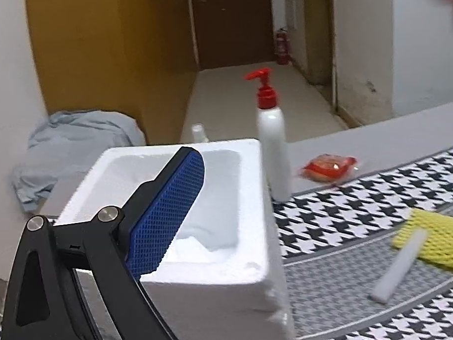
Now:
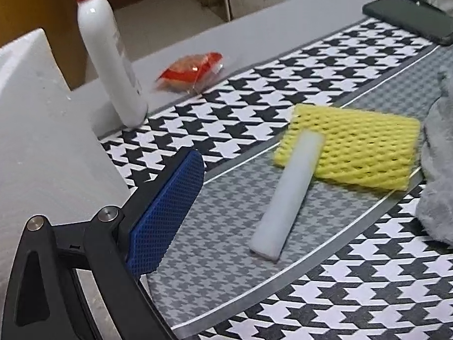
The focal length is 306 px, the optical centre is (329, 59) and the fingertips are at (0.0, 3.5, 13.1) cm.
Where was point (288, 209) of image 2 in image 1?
[398, 275]
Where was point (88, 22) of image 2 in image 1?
[269, 124]
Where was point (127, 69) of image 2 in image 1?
[288, 163]
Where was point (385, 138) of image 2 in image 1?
out of view
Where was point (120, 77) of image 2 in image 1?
[284, 169]
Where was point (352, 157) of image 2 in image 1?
[444, 247]
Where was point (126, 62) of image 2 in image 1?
[287, 158]
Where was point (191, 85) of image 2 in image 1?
[332, 180]
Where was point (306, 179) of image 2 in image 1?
[412, 258]
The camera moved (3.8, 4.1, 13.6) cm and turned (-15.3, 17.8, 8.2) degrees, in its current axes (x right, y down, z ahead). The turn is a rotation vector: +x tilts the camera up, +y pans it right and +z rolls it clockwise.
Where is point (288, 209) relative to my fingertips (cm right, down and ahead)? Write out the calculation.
Same point in image 1: (398, 275)
Lens distortion: too large to triangulate
Estimated depth ≈ 19.5 cm
Right of the camera ≈ -2.9 cm
Down from the camera ≈ 10.5 cm
Offset = (right, down, depth) - fingertips = (-2.9, 10.5, 19.5) - (0.0, 3.5, 13.1) = (-2.9, 7.0, 6.4) cm
Between the fingers? no
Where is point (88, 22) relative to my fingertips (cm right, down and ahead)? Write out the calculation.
Same point in image 1: (269, 124)
Lens distortion: too large to triangulate
Estimated depth ≈ 22.0 cm
Right of the camera ≈ -22.6 cm
Down from the camera ≈ -3.5 cm
Offset = (right, down, depth) - fingertips = (-22.6, -3.5, 22.0) - (0.0, 3.5, 13.1) = (-22.6, -7.0, 8.9) cm
Between the fingers? no
